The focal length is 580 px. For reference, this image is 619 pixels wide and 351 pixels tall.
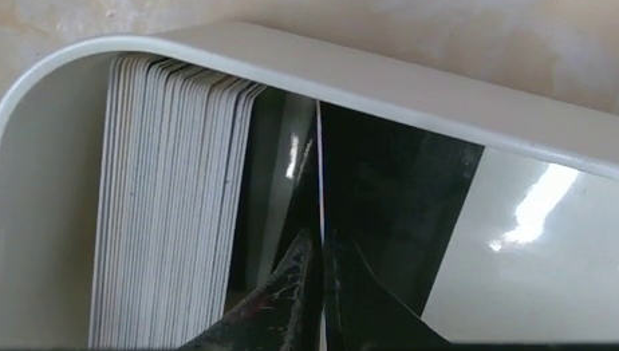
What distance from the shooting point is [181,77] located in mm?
129

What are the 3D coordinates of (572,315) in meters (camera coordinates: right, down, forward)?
(0.091, 0.049, 0.197)

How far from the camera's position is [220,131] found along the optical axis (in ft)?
0.426

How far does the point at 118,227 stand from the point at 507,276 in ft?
0.415

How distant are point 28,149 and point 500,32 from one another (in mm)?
131

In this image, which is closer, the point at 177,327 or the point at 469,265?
the point at 177,327

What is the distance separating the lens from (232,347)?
3.05 inches

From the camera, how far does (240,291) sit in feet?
0.494

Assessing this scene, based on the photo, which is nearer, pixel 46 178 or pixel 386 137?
pixel 46 178

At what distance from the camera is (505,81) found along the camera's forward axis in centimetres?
17.6

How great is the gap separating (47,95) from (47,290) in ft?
0.164

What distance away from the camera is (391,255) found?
18.6 centimetres

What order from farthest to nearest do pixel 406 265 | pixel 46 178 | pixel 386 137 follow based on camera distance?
pixel 406 265, pixel 386 137, pixel 46 178

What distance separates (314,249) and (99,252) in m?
0.053

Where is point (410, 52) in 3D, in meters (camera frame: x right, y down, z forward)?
(0.031, -0.038, 0.176)

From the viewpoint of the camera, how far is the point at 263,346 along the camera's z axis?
3.03 inches

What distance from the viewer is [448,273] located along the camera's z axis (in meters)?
0.196
